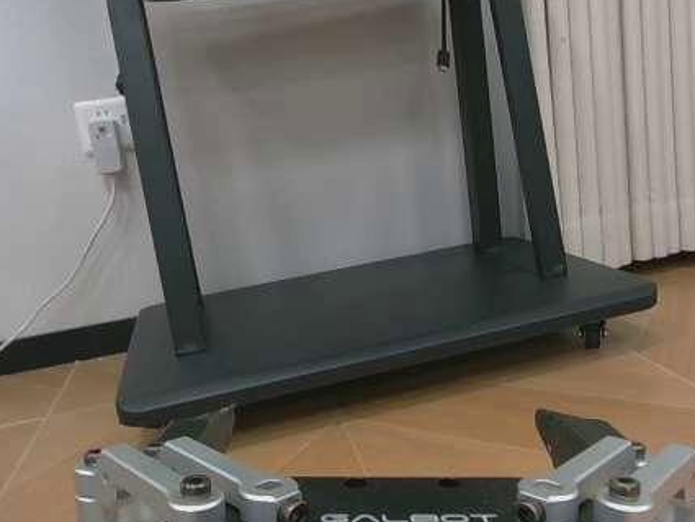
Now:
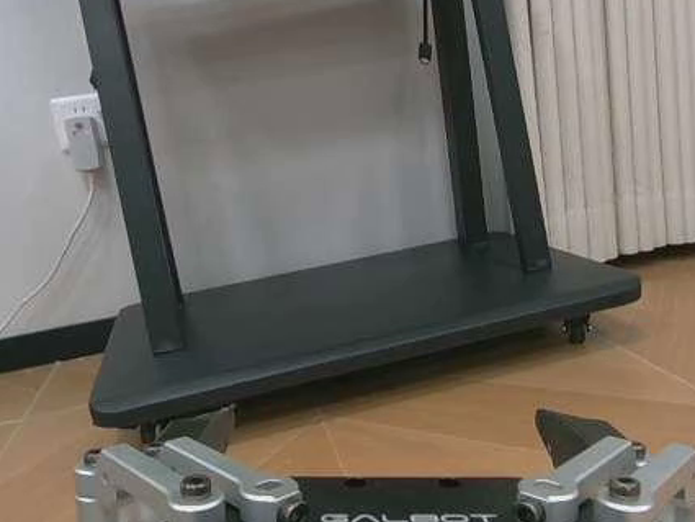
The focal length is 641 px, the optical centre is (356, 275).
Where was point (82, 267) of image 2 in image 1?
[103, 268]
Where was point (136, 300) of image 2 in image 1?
[159, 300]
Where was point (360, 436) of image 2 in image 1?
[379, 437]
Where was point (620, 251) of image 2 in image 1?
[634, 257]
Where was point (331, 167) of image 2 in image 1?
[348, 172]
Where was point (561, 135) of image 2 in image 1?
[577, 141]
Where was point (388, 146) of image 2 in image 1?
[405, 151]
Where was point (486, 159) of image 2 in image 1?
[502, 165]
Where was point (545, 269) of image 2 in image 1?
[560, 274]
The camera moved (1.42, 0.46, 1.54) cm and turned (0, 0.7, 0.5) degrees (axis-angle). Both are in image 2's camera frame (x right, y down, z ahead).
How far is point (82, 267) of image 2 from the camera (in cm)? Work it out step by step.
In image 1: (103, 268)
Lens distortion: small
With the camera's turn undone = (103, 268) rotated by (0, -0.7, -0.5) degrees = (94, 270)
Shift in x = 94 - 82 = 12 px
Pixels from centre = 94 - 356 = -262 px
Depth = (focal length * move right - pixels from centre * move ahead) / shift = (641 * 1.42 - (-262) * 1.54) / 12 = (910.22 - (-403.48)) / 12 = 1313.7 / 12 = 109.5 cm
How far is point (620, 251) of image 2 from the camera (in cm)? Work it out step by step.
In image 1: (634, 257)
Lens distortion: small
With the camera's turn undone = (634, 257) rotated by (0, -0.7, -0.5) degrees = (625, 255)
Shift in x = 625 - 620 = 5 px, too small to triangulate
Estimated depth ~ 112.9 cm
